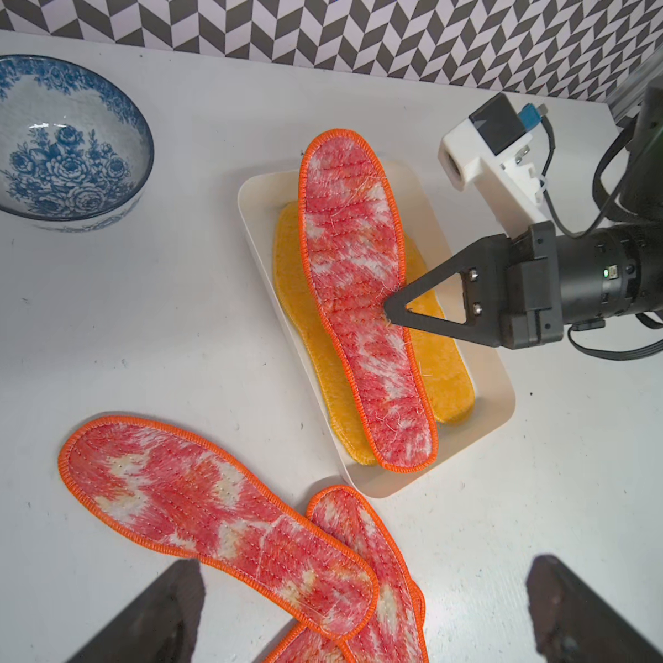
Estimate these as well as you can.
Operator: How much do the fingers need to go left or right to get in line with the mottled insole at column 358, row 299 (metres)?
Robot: 0.015 m to the right
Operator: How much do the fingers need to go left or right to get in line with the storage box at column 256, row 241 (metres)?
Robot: 0.080 m to the left
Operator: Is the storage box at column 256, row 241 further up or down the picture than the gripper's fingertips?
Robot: up
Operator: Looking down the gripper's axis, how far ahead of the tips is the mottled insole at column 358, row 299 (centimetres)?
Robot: roughly 21.0 cm
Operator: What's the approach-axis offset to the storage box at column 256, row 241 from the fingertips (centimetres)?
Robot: roughly 29.4 cm
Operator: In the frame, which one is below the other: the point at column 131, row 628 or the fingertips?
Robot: the point at column 131, row 628
